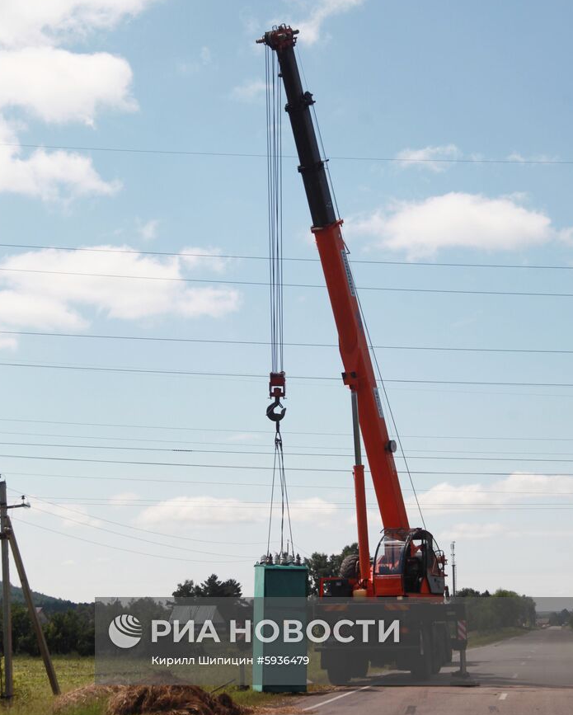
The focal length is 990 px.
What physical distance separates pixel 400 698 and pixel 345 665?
531 cm

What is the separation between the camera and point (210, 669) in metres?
30.1

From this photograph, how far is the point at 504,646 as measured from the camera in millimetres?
57488

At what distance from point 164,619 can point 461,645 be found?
11466 millimetres

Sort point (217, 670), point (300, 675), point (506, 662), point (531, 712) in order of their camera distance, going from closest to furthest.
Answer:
point (531, 712) → point (300, 675) → point (217, 670) → point (506, 662)

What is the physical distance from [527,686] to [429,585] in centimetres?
359

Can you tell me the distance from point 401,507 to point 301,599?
17.0ft

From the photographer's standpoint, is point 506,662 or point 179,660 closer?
point 179,660

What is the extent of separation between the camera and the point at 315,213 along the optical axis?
26038 mm

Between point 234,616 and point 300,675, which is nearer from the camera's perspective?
point 300,675

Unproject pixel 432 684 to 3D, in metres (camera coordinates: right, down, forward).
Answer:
(3.76, 8.40, 25.48)

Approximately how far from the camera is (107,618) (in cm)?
4590

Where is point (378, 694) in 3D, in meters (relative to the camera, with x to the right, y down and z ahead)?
(2.06, 7.57, 22.23)

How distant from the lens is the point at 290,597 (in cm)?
2294

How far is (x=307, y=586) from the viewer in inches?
937

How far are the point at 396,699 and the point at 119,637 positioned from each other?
20.1 meters

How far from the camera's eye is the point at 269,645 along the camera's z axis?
893 inches

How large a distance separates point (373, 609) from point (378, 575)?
0.90m

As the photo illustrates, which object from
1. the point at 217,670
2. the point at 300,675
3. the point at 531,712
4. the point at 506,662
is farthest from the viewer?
the point at 506,662

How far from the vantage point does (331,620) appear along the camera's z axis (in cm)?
2586

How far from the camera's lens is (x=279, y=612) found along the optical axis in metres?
22.8

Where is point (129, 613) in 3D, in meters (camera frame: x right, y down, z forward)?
(-6.76, 11.03, 42.79)
